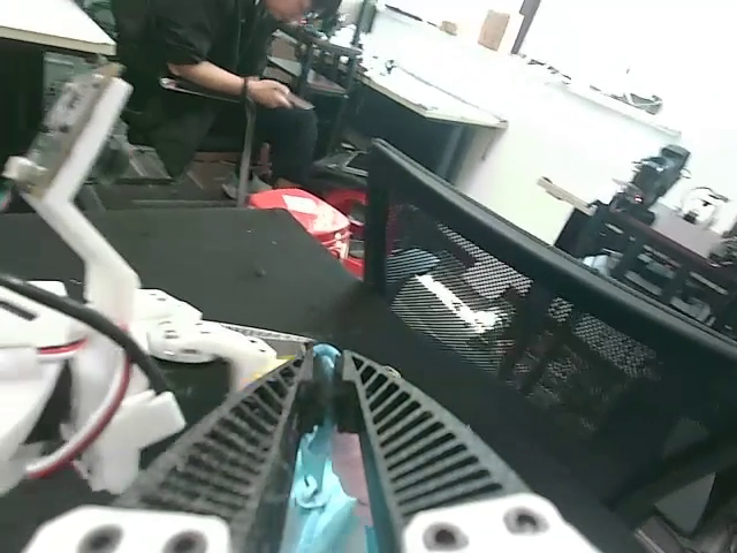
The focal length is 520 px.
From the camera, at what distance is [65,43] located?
3.426ft

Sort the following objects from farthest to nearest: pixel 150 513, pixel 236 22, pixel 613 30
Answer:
pixel 613 30 > pixel 236 22 > pixel 150 513

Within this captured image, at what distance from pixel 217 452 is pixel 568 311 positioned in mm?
433

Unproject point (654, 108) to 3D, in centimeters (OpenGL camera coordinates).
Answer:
(107.4, 65.0, -201.7)

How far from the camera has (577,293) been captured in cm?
46.0

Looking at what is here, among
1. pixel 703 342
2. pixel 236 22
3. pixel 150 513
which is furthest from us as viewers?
pixel 236 22

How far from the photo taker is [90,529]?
0.239 ft

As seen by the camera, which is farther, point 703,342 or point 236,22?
point 236,22

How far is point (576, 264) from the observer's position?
0.46 meters

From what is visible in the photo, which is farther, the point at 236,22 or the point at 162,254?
the point at 236,22

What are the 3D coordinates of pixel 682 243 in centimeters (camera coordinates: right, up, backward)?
(65.9, 7.2, -112.6)

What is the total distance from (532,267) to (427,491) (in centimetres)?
41.3

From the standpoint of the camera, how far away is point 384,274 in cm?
63.9

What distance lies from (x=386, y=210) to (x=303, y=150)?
1265 mm

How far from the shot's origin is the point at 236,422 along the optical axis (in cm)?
10.3

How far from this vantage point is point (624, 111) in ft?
6.87

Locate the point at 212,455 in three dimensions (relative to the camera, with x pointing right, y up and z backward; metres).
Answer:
(-0.030, -0.033, -0.095)

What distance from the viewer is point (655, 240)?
3.739 ft

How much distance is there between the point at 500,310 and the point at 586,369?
0.320ft

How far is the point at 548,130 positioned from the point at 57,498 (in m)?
2.35

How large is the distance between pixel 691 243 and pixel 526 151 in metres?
1.36

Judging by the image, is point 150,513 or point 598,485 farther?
point 598,485

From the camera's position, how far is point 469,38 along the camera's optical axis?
8.345 ft
